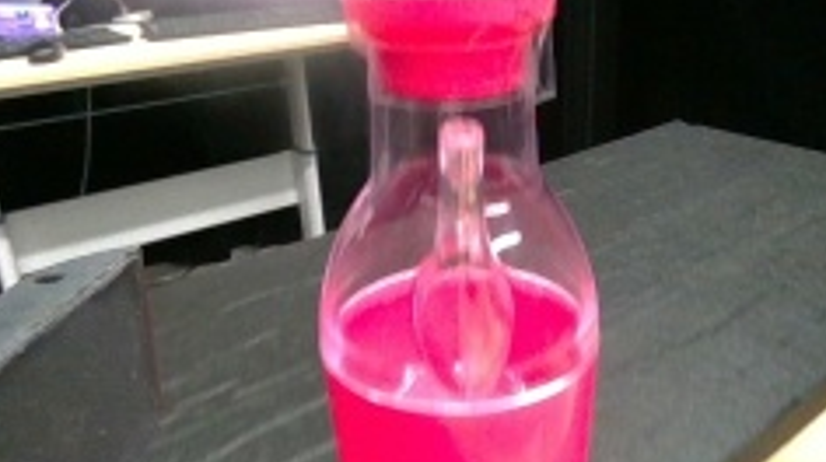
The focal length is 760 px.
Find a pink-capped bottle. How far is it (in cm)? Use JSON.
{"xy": [460, 292], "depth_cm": 15.2}
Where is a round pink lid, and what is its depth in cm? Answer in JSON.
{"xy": [449, 22], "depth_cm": 13.2}
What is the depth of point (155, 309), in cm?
27.9
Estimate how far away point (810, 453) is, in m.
0.515
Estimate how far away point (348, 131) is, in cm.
215.8
